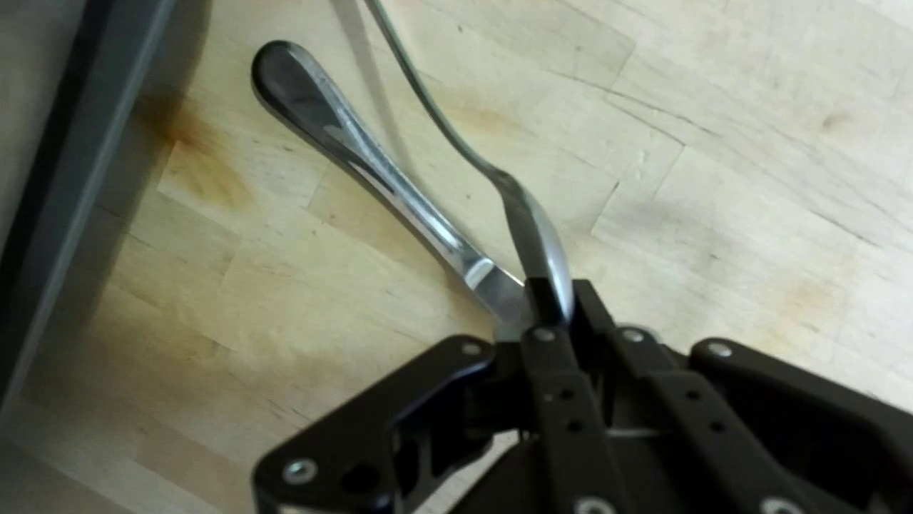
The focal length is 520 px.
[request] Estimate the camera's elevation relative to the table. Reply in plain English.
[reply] The lens's height over the table is 20.8 centimeters.
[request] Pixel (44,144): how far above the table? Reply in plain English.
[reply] Measured up from the table, pixel (44,144) is at 5.3 centimeters.
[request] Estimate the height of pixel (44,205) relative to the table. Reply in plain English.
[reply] Pixel (44,205) is 5.1 centimeters above the table.
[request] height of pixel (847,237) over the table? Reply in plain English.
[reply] Measured up from the table, pixel (847,237) is at 0.0 centimeters.
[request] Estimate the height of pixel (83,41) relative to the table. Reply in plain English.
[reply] Measured up from the table, pixel (83,41) is at 5.2 centimeters.
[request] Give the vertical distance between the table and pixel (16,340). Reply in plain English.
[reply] Measured up from the table, pixel (16,340) is at 5.2 centimeters.
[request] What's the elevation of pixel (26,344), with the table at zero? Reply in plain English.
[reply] Pixel (26,344) is 5.0 centimeters above the table.
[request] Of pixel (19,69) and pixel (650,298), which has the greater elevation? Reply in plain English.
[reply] Of pixel (19,69) and pixel (650,298), pixel (19,69) is higher.
